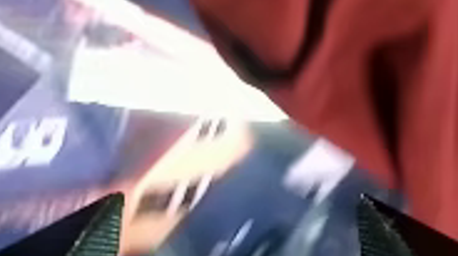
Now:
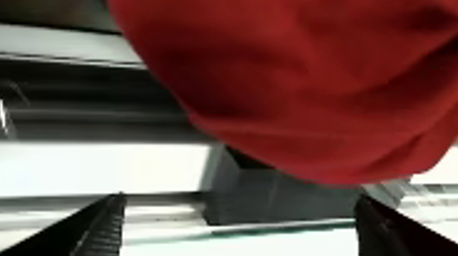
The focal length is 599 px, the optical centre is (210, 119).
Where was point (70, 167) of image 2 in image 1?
out of view
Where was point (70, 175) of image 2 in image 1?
out of view
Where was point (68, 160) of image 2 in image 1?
out of view
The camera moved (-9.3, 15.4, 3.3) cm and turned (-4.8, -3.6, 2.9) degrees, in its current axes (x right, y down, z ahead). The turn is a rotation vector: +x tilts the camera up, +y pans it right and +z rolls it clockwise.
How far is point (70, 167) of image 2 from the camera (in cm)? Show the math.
Same point in image 1: out of view, so can't triangulate
Depth ≈ 23.5 cm
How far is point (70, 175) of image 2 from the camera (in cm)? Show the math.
Same point in image 1: out of view, so can't triangulate
Depth ≈ 23.6 cm
